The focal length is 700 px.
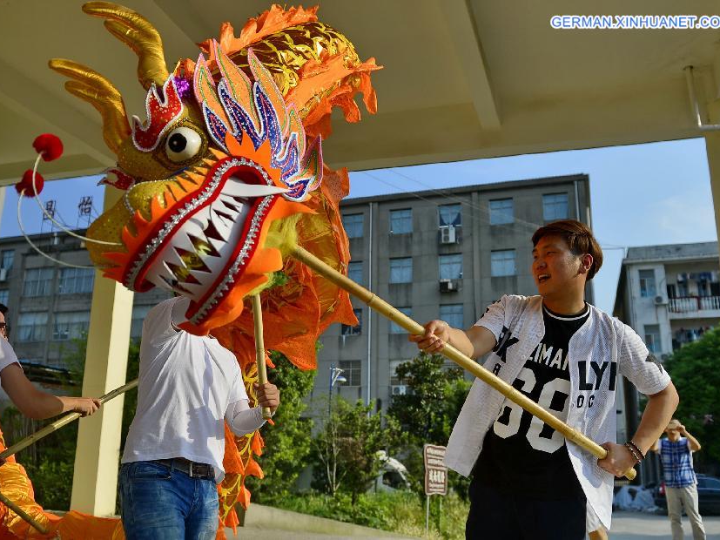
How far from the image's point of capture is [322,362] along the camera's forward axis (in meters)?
15.0

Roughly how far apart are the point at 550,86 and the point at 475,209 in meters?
10.9

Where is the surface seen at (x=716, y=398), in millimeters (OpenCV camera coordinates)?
(9210, 3322, 18072)

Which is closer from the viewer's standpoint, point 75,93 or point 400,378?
point 75,93

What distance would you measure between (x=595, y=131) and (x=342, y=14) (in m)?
1.86

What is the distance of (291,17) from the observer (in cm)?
234

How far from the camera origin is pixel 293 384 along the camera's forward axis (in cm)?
882

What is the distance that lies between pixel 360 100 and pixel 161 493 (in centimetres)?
391

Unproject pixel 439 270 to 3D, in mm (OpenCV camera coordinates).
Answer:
(1769, 10, 15549)

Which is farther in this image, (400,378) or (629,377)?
(400,378)

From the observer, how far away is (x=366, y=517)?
8.35 metres

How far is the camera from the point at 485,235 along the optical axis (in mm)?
15457

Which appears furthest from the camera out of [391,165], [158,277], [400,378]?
[400,378]

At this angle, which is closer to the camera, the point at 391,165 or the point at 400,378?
the point at 391,165

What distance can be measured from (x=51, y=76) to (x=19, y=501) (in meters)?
3.34

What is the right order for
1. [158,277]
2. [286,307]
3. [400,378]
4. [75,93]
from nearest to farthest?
[158,277] → [75,93] → [286,307] → [400,378]

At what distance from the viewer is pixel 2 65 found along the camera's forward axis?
479 cm

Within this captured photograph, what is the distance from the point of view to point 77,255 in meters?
18.4

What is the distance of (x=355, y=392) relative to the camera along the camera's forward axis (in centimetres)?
1525

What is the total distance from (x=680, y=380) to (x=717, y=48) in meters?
16.3

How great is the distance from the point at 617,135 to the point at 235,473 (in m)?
3.55

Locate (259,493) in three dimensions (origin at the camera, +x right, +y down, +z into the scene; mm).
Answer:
(-1232, 2723, 8465)

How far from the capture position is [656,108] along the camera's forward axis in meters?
4.60
